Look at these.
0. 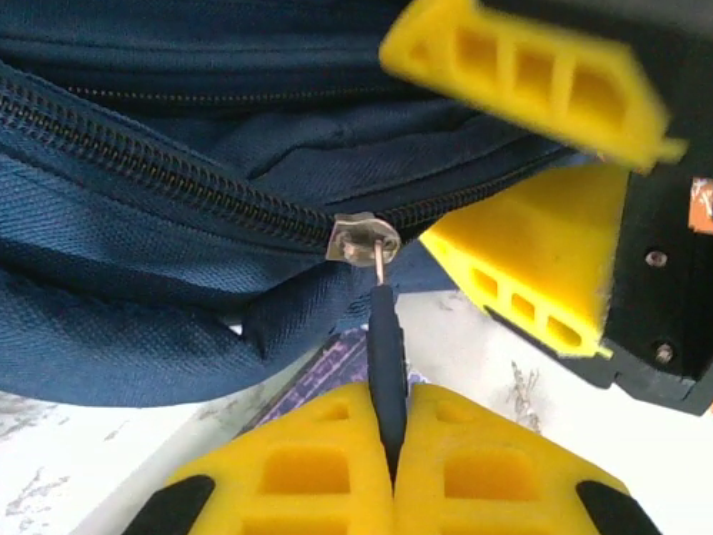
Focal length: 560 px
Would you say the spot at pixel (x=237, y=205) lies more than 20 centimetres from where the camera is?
No.

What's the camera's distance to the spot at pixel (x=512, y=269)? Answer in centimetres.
13.3

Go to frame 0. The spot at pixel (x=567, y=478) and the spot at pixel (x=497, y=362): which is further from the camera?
spot at pixel (x=497, y=362)

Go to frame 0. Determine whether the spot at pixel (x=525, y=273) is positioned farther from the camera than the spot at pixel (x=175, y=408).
No.

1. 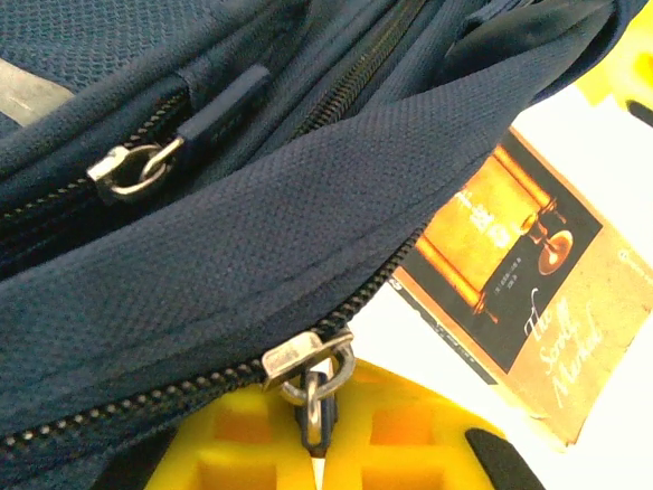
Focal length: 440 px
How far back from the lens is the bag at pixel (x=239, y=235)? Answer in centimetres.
6.7

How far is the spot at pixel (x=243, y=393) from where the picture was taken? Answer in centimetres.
7.2

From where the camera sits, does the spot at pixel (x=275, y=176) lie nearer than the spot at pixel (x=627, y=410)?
Yes.

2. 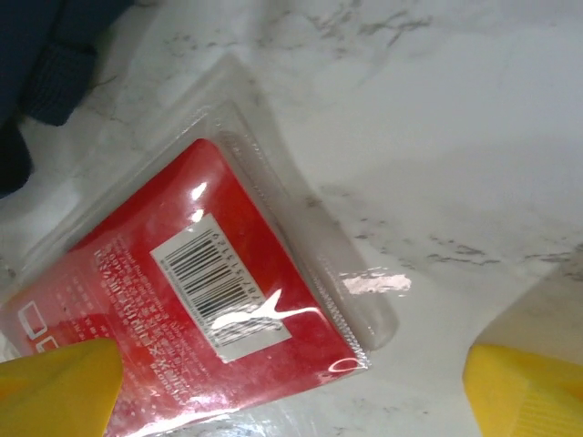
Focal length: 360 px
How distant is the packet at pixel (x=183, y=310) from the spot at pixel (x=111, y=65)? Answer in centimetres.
7.6

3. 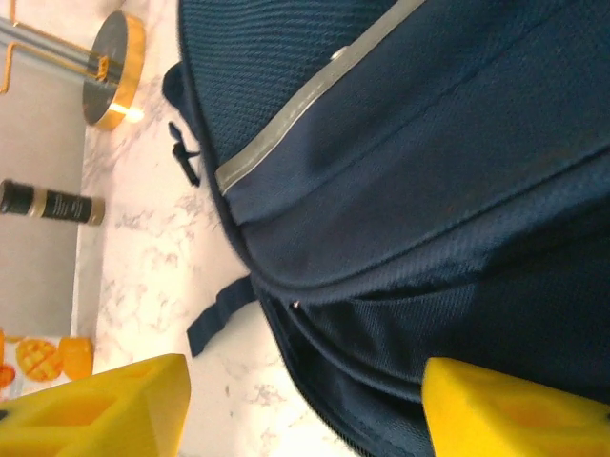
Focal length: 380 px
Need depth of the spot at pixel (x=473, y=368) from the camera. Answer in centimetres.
7.9

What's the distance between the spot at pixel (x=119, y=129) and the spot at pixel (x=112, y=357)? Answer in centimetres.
28.0

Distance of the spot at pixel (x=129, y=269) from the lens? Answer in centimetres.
41.3

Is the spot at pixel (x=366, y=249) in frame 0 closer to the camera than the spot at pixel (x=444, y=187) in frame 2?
No.

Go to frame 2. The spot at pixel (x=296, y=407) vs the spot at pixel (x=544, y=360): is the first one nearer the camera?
No.

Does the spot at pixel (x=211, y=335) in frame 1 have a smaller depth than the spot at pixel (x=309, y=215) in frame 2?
Yes.

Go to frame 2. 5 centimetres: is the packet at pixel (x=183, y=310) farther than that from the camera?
Yes.

